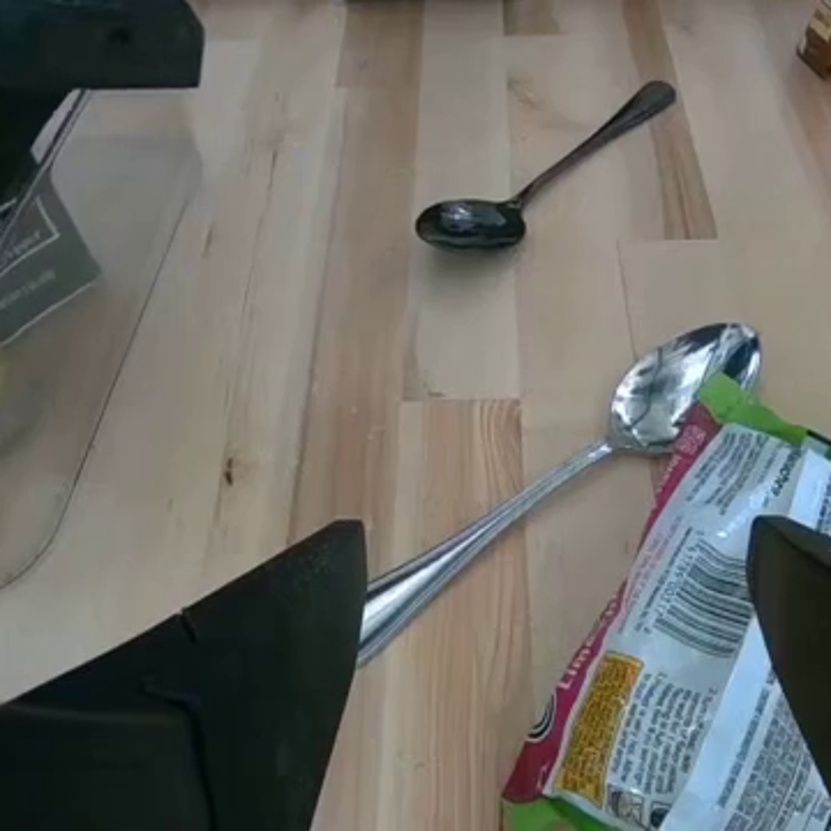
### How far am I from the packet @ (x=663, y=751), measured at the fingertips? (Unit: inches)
Approximately 3.7in

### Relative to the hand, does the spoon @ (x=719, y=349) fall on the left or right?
Right

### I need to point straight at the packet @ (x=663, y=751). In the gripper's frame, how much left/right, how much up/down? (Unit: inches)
Right by 1.1in and down by 3.1in

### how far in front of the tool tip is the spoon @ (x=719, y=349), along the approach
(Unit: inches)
Approximately 6.1in

